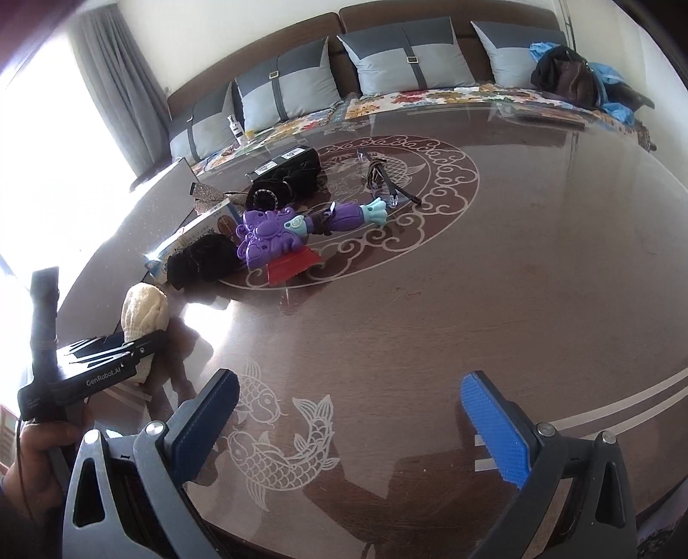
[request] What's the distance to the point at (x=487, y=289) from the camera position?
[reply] About 15.9 cm.
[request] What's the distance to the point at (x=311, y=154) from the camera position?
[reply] About 34.5 cm.
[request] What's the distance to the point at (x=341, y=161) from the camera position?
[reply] About 35.5 cm.
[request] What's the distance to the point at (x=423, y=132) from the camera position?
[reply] About 35.8 cm.
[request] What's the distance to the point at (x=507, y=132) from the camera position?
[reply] About 30.5 cm.
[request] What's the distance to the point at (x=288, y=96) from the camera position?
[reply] About 101.5 cm.
